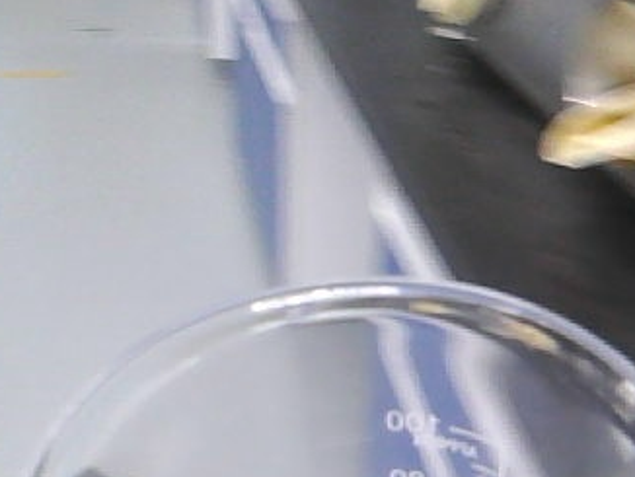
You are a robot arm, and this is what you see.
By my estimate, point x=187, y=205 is 2.45 metres from the camera.
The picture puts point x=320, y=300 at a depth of 0.11 metres.
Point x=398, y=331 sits 0.11 metres from the camera.
